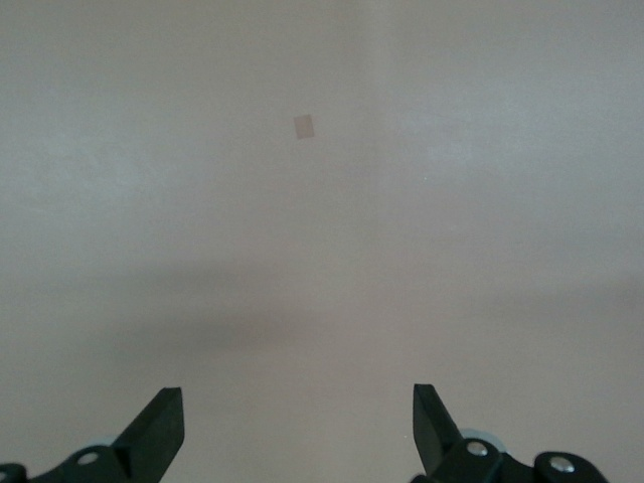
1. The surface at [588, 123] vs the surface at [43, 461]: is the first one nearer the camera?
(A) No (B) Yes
B
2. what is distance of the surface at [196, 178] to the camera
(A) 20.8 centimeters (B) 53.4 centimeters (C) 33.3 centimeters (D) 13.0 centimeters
B
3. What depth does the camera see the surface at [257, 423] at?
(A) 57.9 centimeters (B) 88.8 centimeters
A
